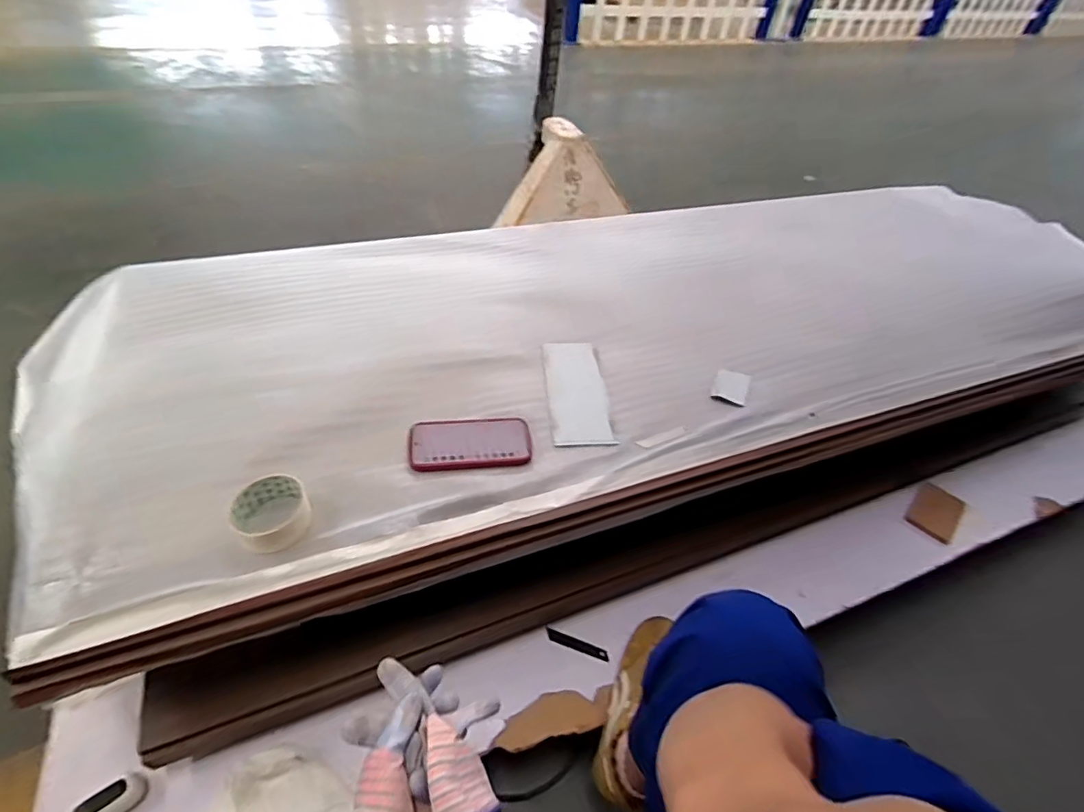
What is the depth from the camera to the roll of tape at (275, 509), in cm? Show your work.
Edges: (228, 514), (311, 514)
Real span across the line of sight ≈ 9.8 cm
Span in pixels = 311 − 228 = 83 px
Focal length ≈ 520 px
Distance from the camera = focal length × real span ÷ span in pixels = 520 × 9.8 ÷ 83 = 61.4 cm
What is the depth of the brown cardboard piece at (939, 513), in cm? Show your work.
Edges: (912, 499), (959, 526)
Real span across the line of sight ≈ 10.8 cm
Span in pixels = √((959 − 912)² + (526 − 499)²) = 54 px
Distance from the camera = focal length × real span ÷ span in pixels = 520 × 10.8 ÷ 54 = 104.0 cm
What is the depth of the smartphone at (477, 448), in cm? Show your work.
Edges: (407, 447), (531, 440)
Real span across the line of sight ≈ 17.3 cm
Span in pixels = √((531 − 407)² + (447 − 440)²) = 124 px
Distance from the camera = focal length × real span ÷ span in pixels = 520 × 17.3 ÷ 124 = 72.5 cm
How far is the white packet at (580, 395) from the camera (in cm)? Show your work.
Edges: (572, 343), (586, 446)
Real span across the line of sight ≈ 16.4 cm
Span in pixels = √((586 − 572)² + (446 − 343)²) = 104 px
Distance from the camera = focal length × real span ÷ span in pixels = 520 × 16.4 ÷ 104 = 82.0 cm
